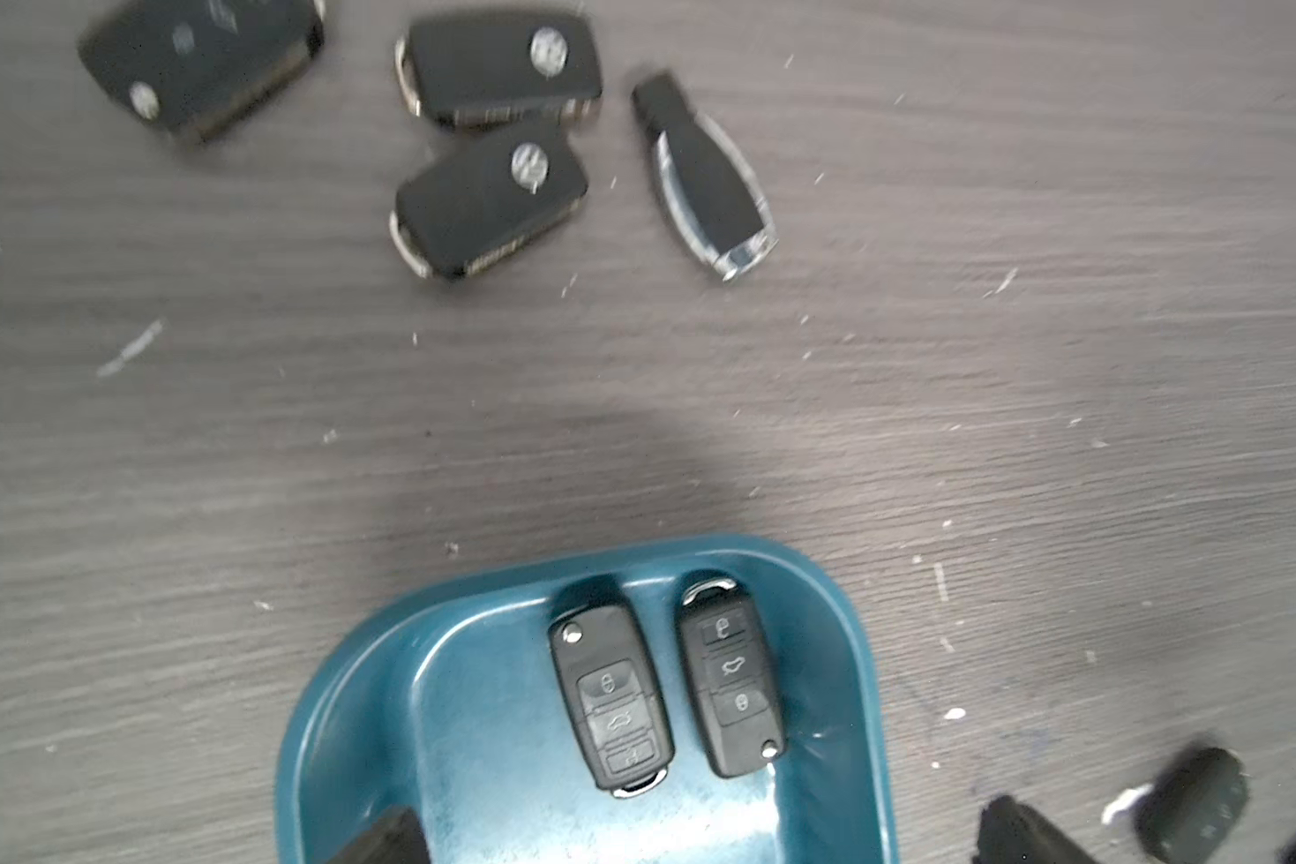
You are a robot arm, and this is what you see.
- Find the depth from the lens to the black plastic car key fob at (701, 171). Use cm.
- 23.2 cm
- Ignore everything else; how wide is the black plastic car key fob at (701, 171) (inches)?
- 1.4 in
